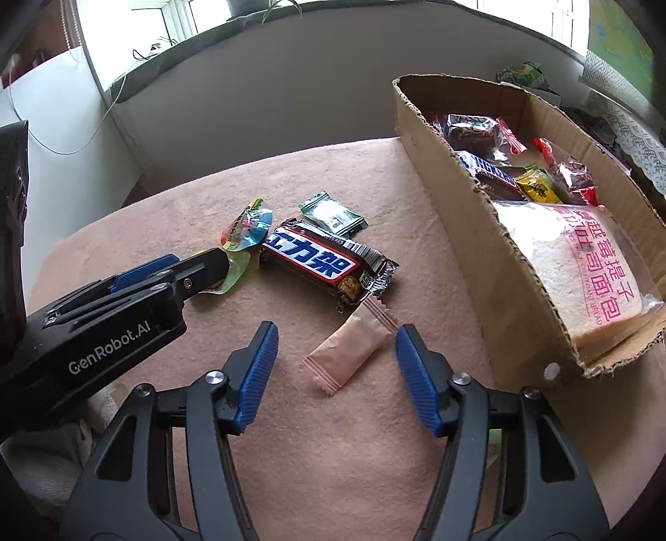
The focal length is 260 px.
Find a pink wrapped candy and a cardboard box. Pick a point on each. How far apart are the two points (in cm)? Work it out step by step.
Pink wrapped candy: pixel (352, 350), depth ≈ 11.3 cm
Cardboard box: pixel (450, 200), depth ≈ 12.6 cm
Offset across the image ≈ 9.2 cm
Depth offset = 12.6 - 11.3 = 1.3 cm
Total distance = √(offset across the image² + depth offset²) = √(9.2² + 1.3²) = 9.3 cm
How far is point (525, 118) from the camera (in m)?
0.193
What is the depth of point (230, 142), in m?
0.603
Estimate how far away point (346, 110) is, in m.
0.580
